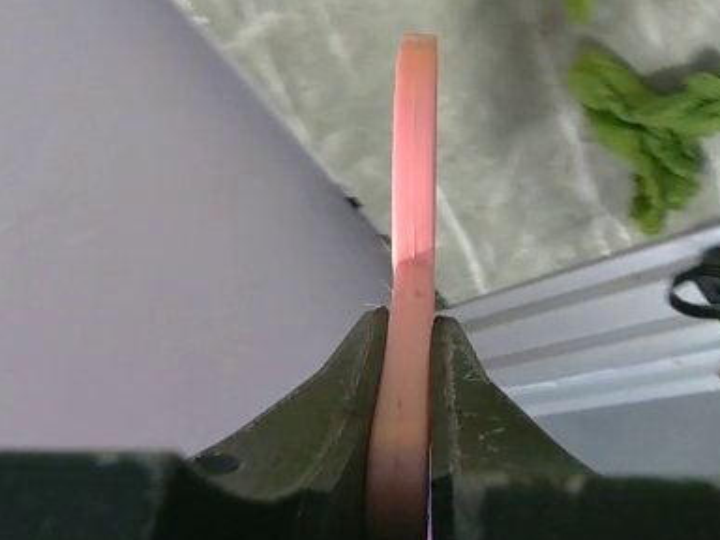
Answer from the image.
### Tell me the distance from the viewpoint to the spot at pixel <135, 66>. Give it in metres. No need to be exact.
That's 0.39 metres.

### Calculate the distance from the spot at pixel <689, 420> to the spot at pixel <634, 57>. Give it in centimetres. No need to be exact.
approx 21 centimetres

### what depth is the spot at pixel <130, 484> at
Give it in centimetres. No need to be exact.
4 centimetres.

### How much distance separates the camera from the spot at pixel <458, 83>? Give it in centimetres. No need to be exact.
31 centimetres, roughly.

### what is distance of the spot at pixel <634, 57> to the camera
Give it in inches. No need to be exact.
The depth is 10 inches.

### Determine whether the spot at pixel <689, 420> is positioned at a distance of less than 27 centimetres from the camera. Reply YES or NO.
NO.

